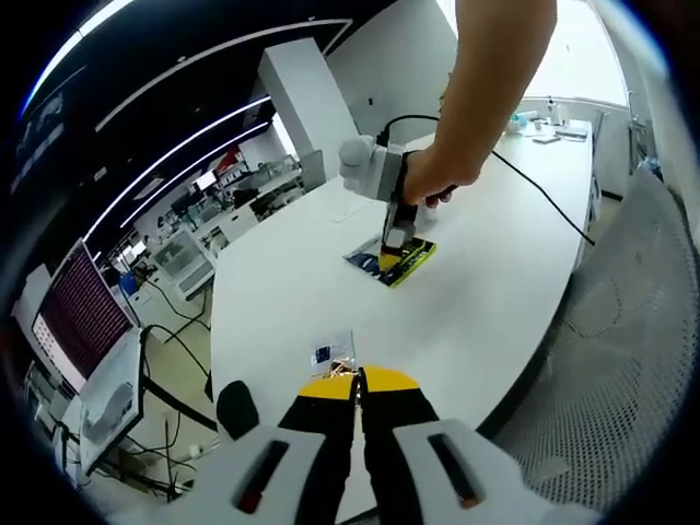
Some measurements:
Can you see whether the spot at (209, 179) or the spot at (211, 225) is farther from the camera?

the spot at (209, 179)

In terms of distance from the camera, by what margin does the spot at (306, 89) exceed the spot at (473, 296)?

2008 millimetres

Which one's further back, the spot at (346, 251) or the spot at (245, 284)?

the spot at (245, 284)

